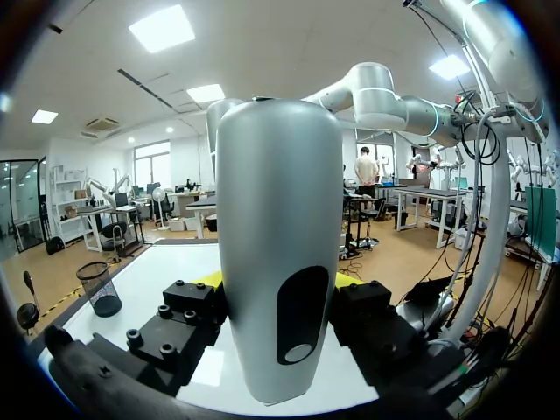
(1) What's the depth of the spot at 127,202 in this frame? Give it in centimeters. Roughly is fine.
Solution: 228
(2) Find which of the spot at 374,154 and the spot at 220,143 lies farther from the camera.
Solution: spot at 374,154
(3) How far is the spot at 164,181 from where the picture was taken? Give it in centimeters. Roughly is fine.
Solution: 501
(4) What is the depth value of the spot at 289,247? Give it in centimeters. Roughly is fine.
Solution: 7
